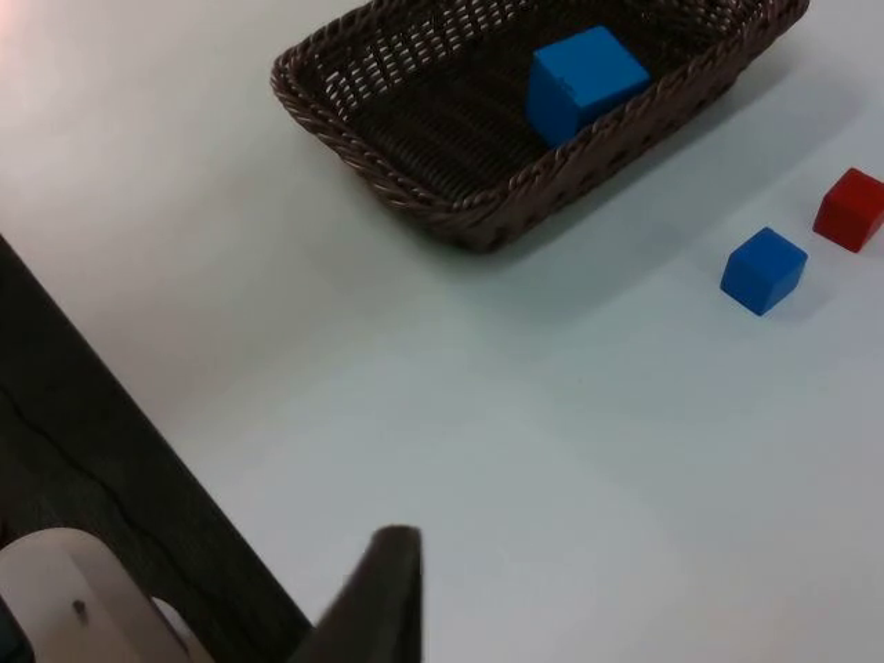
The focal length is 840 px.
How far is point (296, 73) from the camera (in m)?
0.531
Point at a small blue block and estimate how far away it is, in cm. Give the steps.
Position in the image: (765, 268)
Edge pixels: (741, 303), (784, 239)
Size in pixels = √((784 − 741)² + (303 − 239)²) = 77 px
Real size ≈ 4.1 cm
Distance from the camera = focal length × real size ÷ size in pixels = 840 × 4.1 ÷ 77 = 44.7 cm
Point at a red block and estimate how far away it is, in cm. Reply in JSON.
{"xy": [851, 213], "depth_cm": 47.1}
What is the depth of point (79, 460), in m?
1.385
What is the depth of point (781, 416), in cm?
43.4
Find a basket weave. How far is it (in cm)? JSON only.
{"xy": [409, 86], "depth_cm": 58.5}
